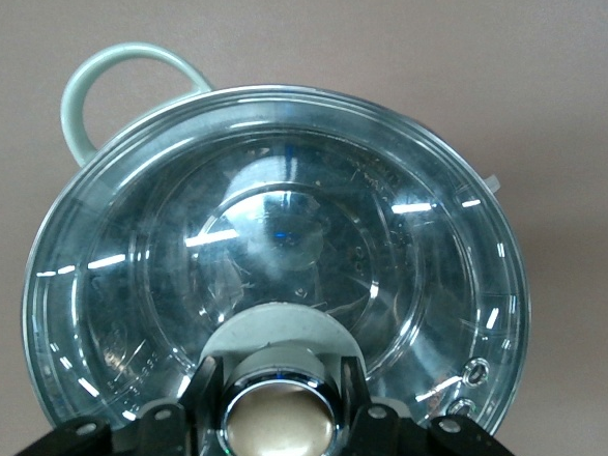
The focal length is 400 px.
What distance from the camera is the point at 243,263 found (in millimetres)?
213

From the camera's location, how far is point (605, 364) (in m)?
0.354

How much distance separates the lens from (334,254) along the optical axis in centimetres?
21.8

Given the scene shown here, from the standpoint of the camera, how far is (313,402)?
0.140 meters

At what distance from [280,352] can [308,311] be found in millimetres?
23

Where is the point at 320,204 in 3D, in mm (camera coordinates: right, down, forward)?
(8, -12, 206)

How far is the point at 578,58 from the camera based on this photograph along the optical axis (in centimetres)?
29.5

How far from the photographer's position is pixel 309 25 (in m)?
0.286

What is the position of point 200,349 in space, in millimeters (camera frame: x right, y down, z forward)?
(-54, 63, 208)

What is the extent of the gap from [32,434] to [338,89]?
394mm

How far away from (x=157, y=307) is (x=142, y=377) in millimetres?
39

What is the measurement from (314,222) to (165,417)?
4.77 inches

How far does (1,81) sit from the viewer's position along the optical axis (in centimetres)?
28.8

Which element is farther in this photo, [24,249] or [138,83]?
[24,249]

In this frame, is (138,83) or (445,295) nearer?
(445,295)

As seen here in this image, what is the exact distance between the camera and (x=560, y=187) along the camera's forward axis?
0.317 metres

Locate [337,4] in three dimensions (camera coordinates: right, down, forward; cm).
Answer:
(2.4, -15.9, 28.3)

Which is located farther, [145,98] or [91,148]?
[145,98]

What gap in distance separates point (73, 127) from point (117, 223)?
0.160 ft

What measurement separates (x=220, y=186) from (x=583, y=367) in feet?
1.184

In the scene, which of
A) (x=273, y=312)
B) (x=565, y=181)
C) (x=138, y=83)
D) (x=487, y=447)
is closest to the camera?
(x=487, y=447)

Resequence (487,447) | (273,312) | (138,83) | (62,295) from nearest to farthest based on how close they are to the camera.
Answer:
(487,447) → (273,312) → (62,295) → (138,83)

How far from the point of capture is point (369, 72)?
29.4cm
